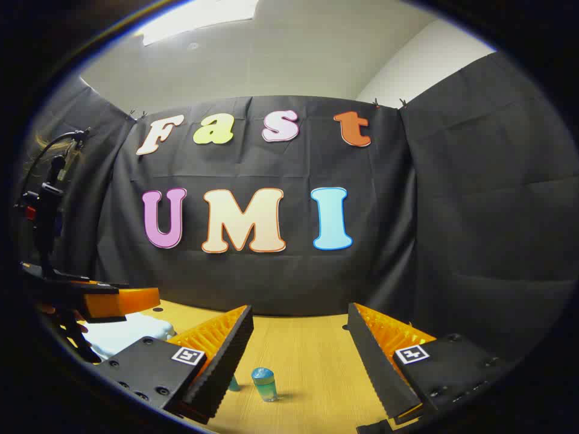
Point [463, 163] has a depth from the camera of 577 millimetres.
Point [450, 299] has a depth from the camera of 521 millimetres.
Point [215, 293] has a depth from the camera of 825 millimetres.
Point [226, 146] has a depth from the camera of 1065 millimetres.
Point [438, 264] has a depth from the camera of 648 millimetres.
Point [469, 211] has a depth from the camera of 533 millimetres.
